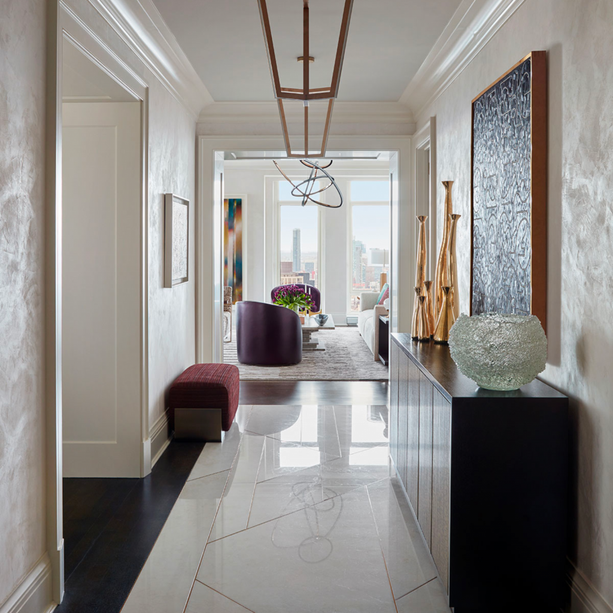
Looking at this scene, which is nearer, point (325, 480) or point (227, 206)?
point (325, 480)

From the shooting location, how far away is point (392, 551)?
2543 mm

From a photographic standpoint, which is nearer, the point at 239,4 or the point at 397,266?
the point at 239,4

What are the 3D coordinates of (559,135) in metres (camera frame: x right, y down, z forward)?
(0.97, -0.65, 2.20)

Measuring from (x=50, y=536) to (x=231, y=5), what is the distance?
2678 mm

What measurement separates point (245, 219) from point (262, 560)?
9.01 metres

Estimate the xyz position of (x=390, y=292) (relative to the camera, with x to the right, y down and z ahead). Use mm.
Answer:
(842, -142, 5805)

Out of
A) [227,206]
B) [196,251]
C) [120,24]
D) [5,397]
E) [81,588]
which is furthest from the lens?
[227,206]

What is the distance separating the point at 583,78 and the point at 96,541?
275cm

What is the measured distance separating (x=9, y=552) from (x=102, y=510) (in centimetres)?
113

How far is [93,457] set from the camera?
346 cm

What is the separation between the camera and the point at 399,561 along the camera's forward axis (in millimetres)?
2443

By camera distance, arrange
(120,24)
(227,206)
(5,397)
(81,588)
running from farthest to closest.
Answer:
(227,206) → (120,24) → (81,588) → (5,397)

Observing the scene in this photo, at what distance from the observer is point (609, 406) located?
1.83 metres

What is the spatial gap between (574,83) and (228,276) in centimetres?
922

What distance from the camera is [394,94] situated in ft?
15.9

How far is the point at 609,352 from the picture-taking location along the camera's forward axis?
5.99 ft

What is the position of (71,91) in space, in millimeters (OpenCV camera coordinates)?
(-1311, -1201, 3213)

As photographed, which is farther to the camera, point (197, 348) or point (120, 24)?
point (197, 348)

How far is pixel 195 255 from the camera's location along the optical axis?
5.26 metres

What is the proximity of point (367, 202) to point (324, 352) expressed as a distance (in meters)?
4.29

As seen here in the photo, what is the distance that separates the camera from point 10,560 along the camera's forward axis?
1.88 meters

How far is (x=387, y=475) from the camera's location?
11.4 feet
